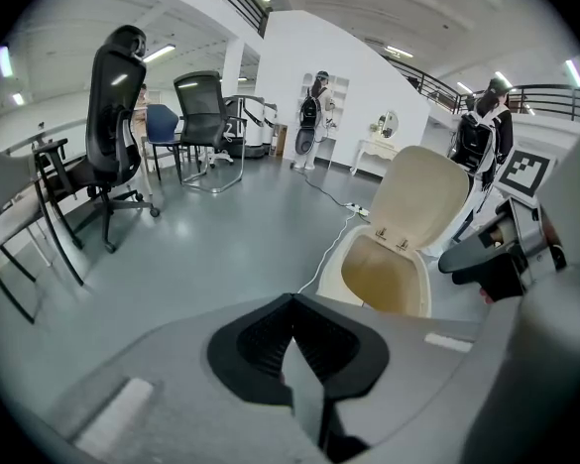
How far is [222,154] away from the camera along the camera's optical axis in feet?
6.724

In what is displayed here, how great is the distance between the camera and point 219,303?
552 mm

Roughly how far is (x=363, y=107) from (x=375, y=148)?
37.68 inches

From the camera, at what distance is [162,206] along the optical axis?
0.969m

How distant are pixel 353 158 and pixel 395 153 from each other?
3.057 ft

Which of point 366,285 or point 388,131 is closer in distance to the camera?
point 366,285

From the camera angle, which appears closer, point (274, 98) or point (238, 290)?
point (238, 290)

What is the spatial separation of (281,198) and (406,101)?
3.664 meters

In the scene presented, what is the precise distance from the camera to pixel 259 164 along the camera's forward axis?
226.8 cm

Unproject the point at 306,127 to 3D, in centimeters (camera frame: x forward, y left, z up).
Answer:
(200.6, -26.1, 161.3)

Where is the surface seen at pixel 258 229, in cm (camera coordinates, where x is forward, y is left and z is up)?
(97.2, 20.8, 1.5)

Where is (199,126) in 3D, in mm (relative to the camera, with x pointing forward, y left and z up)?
(1016, 793, 911)

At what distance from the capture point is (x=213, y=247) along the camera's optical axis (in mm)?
782

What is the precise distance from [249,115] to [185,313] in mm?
2699

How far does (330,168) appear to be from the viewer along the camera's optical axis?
9.813 ft

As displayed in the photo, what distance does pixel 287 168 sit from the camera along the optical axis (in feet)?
7.712

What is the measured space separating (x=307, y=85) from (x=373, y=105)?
145.9cm

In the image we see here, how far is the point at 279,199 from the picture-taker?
4.459 ft

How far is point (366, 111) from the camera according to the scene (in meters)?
2.425

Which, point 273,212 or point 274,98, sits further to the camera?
point 274,98

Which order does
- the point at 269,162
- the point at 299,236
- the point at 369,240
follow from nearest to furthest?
the point at 369,240 → the point at 299,236 → the point at 269,162

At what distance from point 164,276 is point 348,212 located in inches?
57.64

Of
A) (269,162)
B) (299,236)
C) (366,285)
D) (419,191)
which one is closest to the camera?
(419,191)
